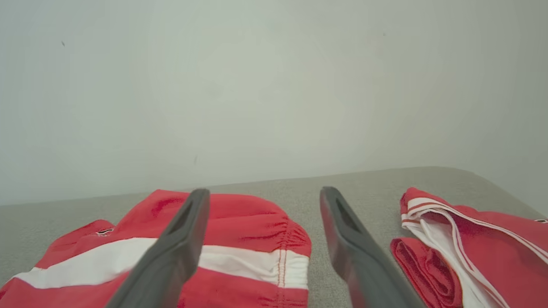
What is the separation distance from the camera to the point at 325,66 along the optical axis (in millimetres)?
534

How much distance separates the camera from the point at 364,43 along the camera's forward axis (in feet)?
1.71

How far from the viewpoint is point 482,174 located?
605 millimetres

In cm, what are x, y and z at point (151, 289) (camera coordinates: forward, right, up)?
(6.6, -3.1, -3.4)

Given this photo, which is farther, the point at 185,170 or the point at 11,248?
the point at 185,170

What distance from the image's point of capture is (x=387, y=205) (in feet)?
1.13

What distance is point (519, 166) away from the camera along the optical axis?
59.9 cm

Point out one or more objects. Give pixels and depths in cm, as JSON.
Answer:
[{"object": "garment", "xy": [251, 298], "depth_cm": 15.0}]

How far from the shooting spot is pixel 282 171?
1.946 ft

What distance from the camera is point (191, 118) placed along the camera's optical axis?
0.56m

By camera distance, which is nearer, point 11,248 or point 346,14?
point 11,248

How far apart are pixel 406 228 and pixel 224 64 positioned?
41.4cm

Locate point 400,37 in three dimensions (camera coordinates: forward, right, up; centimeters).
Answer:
(51.9, 22.5, 20.8)

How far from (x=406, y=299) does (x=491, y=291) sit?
185mm

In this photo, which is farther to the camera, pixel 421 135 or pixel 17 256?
pixel 421 135

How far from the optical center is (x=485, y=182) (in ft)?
1.36

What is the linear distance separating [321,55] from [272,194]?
283 mm

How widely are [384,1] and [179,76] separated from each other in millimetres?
381
